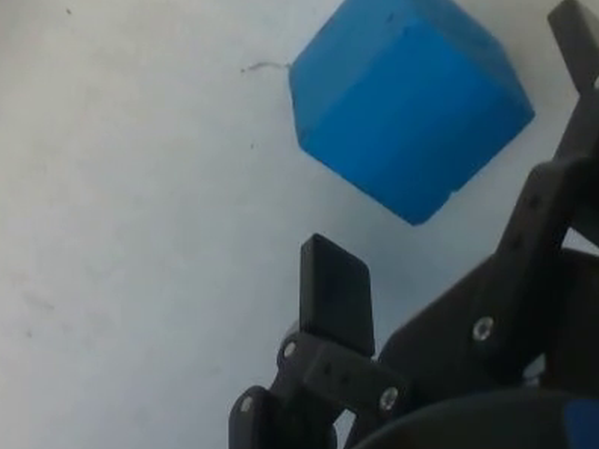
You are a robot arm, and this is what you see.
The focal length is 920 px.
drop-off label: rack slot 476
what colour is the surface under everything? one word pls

White

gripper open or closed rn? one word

Open

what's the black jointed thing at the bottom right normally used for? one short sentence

It's used to grip and pick up objects.

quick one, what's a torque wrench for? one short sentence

It tightens bolts to a set torque.

Need the closer of point 52,318 and the blue block at 412,103 to the camera.

the blue block at 412,103

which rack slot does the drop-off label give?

Slot 476

